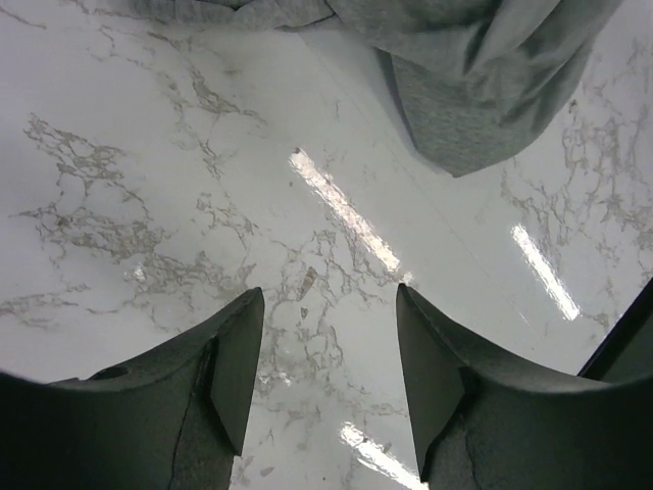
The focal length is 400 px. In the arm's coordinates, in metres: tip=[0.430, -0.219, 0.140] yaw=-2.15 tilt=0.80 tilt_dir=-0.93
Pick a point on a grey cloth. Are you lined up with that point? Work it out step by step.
Grey cloth: at (486, 68)
Going straight down, the gripper lands at: (267, 248)
Gap right in the picture ≈ 0.131 m
Gap up in the picture ≈ 0.114 m
Picture right, in the arm's axes = (cos(yaw), sin(yaw)) = (cos(-2.15), sin(-2.15)) = (-0.547, -0.837)
Picture up, in the arm's axes = (-sin(yaw), cos(yaw)) = (0.837, -0.547)
Move = gap right × picture right + gap up × picture up = 0.131 × (-0.547, -0.837) + 0.114 × (0.837, -0.547) = (0.024, -0.172) m
Target = tip + move = (0.430, -0.219) + (0.024, -0.172) = (0.454, -0.391) m
Length of the move = √(0.024² + (-0.172)²) = 0.174 m
Lined up (within 0.02 m)? 0.174 ≥ 0.02, so no
